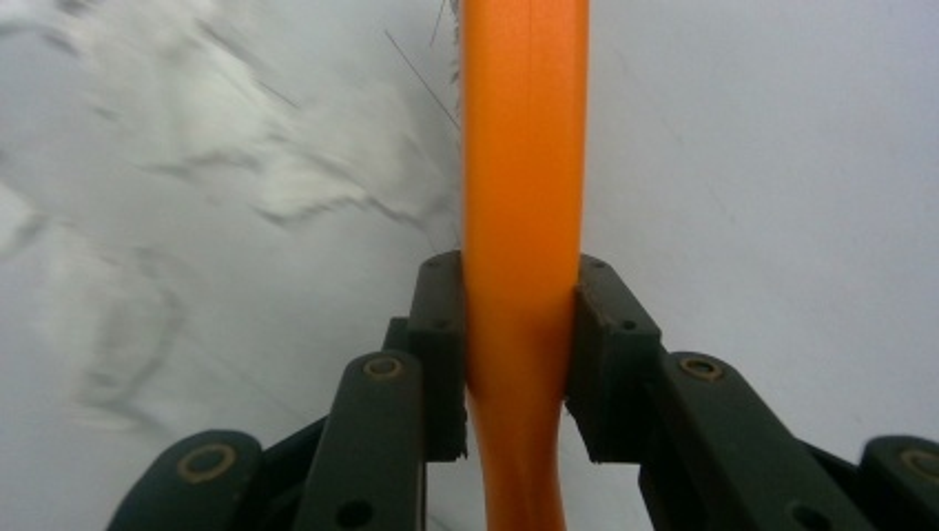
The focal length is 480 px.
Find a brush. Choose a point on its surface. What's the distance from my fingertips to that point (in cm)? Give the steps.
Where the fingertips would meet: pixel (506, 293), depth ≈ 11.2 cm
Brush: pixel (523, 167), depth ≈ 8.4 cm
Ahead = object depth - fingertip depth = 8.4 - 11.2 = -2.8 cm
Right of the fingertips ≈ 0.1 cm
Down from the fingertips ≈ -2.4 cm
Distance = sqrt(ahead^2 + right^2 + down^2) = sqrt((-2.8)^2 + 0.1^2 + (-2.4)^2) = 3.7 cm
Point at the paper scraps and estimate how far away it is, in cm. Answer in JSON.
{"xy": [306, 184], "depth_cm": 17.9}
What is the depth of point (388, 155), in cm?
18.0
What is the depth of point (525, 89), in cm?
8.1
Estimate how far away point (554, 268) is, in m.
0.087
